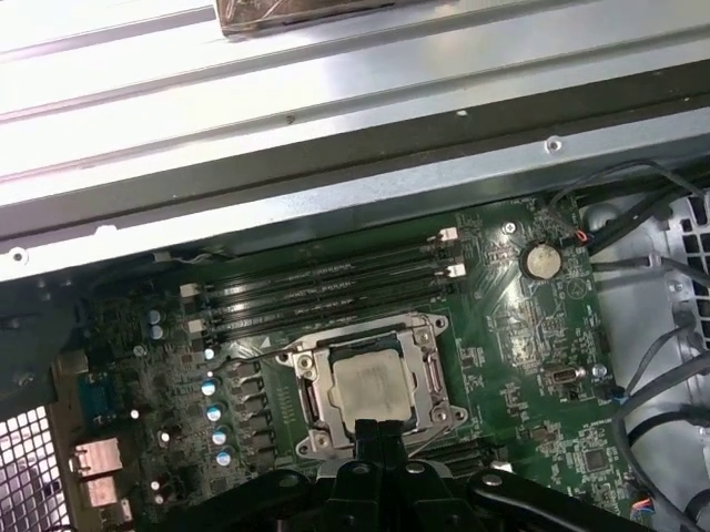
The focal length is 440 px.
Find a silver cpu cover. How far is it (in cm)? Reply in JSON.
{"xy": [373, 370], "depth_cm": 25.0}
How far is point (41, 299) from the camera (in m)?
0.191
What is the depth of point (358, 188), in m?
0.111
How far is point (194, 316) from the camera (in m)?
0.242
